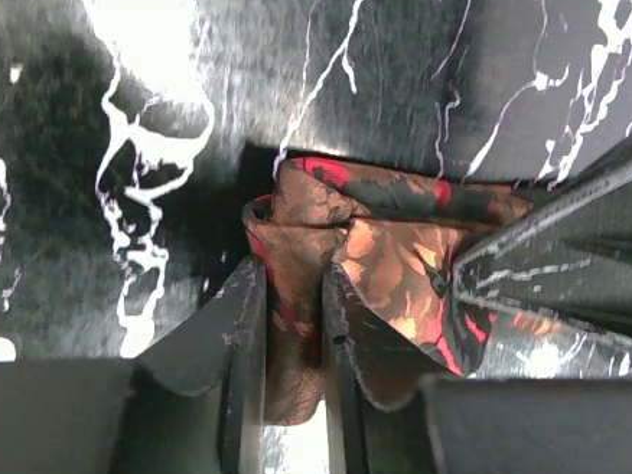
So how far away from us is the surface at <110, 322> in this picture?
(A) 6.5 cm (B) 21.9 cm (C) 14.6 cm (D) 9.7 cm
C
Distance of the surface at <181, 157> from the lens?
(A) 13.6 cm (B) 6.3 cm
A
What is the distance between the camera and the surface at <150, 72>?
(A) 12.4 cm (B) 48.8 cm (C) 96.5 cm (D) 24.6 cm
A
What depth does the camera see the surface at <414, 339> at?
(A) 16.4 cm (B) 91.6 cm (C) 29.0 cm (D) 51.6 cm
A
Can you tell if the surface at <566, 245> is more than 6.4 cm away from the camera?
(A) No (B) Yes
B
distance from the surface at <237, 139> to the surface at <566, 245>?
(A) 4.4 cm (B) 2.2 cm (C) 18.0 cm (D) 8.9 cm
D
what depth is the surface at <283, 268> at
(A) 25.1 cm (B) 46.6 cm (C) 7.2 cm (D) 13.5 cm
D
